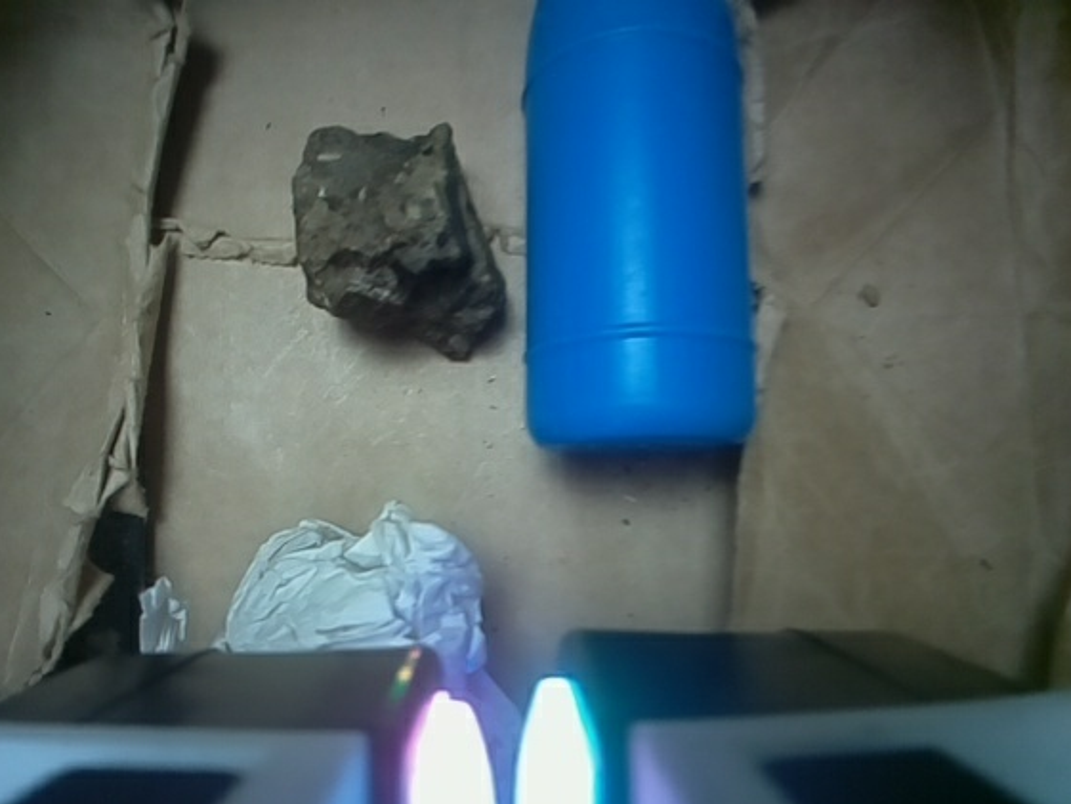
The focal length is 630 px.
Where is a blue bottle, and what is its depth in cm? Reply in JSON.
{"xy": [638, 281], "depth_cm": 8.8}
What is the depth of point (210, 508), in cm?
12.1
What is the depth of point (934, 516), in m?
0.11
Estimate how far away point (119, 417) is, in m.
0.11
